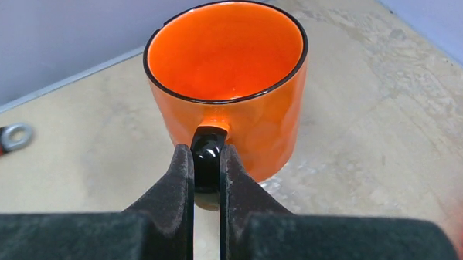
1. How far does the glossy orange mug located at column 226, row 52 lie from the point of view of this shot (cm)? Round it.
About 23 centimeters.
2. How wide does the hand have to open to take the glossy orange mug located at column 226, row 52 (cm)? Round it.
8 centimeters or so.
